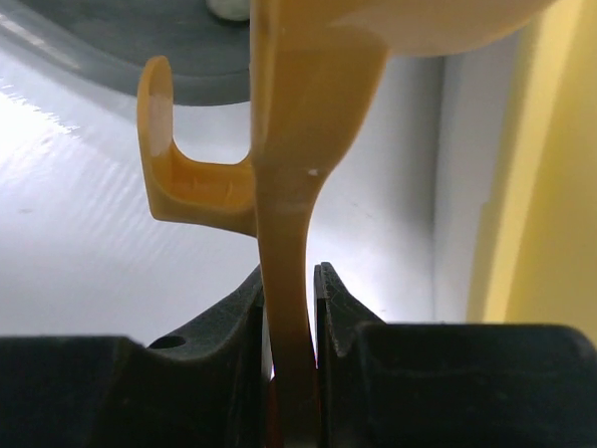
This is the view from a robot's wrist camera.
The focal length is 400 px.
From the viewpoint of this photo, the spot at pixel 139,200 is 0.18 meters away.
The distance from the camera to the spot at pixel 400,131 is 0.20 meters.
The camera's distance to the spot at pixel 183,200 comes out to 0.12 meters.
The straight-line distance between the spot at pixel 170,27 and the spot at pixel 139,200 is 0.08 meters.
